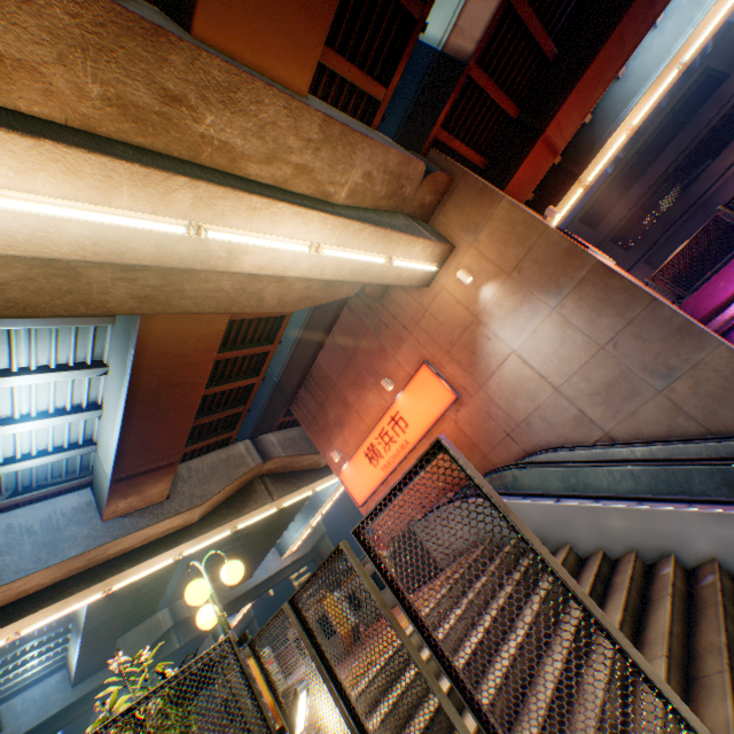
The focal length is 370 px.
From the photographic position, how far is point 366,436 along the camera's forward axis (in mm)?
14289

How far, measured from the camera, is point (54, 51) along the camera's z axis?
4.04m

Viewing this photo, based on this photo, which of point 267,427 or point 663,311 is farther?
point 267,427

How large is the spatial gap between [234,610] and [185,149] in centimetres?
3821

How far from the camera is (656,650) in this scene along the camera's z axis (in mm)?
3631

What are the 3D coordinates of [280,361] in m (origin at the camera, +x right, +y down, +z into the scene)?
(-4.19, -0.25, 17.77)

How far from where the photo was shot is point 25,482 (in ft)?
37.6

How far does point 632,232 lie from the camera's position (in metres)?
28.9

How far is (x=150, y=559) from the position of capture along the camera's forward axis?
45.0 ft

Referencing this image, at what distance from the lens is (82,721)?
1332 inches

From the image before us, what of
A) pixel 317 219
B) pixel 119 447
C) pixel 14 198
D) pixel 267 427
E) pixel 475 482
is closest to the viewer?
pixel 475 482

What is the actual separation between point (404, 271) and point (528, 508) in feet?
22.2

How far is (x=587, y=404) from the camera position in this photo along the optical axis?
30.6 feet

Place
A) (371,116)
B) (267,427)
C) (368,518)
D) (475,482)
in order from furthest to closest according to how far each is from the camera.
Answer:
1. (267,427)
2. (371,116)
3. (368,518)
4. (475,482)

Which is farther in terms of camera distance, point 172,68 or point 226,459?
point 226,459

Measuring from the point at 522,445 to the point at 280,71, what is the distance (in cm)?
1034

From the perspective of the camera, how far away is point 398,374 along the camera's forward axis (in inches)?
518

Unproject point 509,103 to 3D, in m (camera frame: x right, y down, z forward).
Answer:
(4.75, -8.76, 12.22)

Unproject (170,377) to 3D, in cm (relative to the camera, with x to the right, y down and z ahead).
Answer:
(-525, 29, 979)

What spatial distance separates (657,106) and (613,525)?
76.0 meters

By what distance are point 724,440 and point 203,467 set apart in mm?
16699

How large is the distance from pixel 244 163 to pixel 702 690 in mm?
8523

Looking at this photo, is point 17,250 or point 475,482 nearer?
point 475,482
